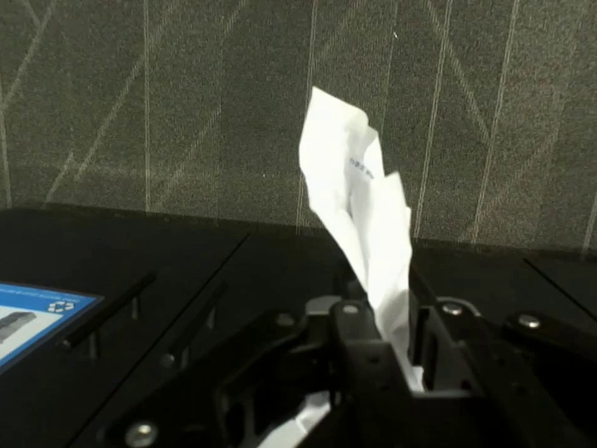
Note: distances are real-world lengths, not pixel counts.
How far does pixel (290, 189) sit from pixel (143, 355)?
52.6 cm
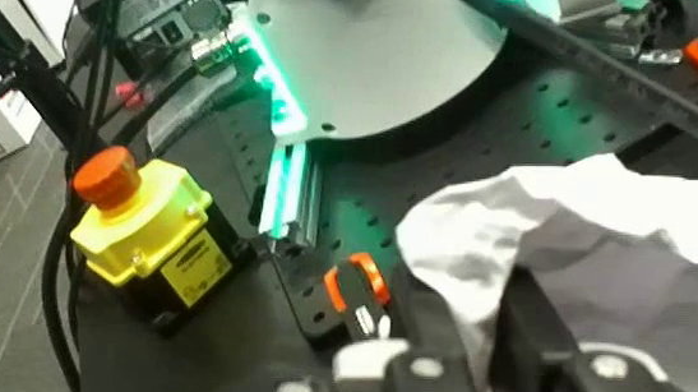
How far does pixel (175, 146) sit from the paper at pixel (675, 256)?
61.6 cm
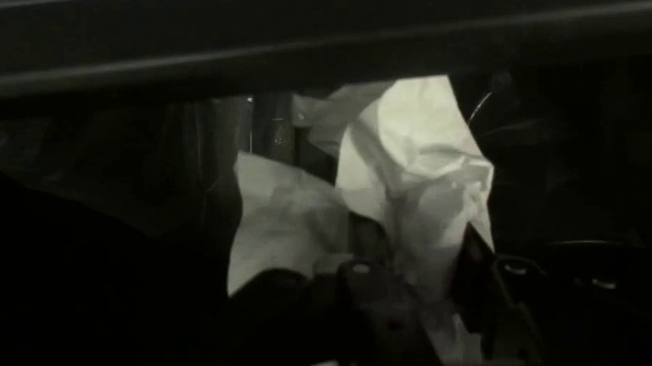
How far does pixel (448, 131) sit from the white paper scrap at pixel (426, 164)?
1.3 cm
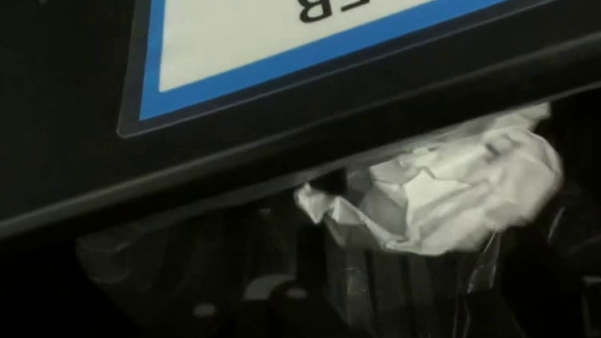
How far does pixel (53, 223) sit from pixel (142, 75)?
6.4 cm
